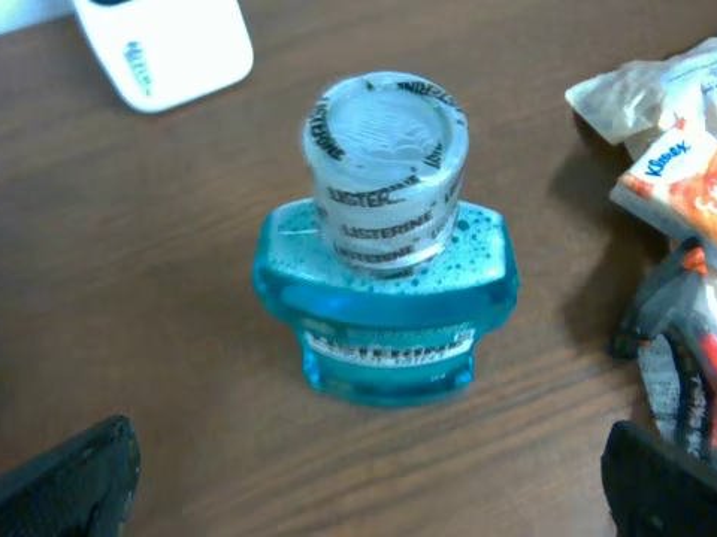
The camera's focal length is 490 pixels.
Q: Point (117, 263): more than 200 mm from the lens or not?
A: yes
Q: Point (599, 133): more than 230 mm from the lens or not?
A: yes
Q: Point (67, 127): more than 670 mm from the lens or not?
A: no
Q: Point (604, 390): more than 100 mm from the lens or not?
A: yes
